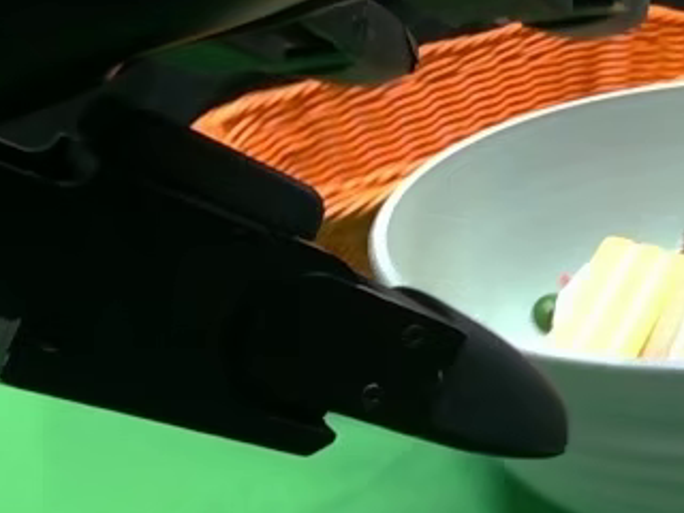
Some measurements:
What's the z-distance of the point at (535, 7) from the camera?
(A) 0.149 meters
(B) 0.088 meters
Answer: A
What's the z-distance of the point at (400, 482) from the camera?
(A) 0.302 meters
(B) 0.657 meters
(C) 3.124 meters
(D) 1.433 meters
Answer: A
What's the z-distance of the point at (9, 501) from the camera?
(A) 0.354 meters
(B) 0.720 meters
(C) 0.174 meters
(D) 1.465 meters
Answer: A
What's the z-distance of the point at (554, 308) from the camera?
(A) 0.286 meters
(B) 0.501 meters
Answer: A
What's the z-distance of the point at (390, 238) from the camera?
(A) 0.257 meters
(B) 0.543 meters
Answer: A
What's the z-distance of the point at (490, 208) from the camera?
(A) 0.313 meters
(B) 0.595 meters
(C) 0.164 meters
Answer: A
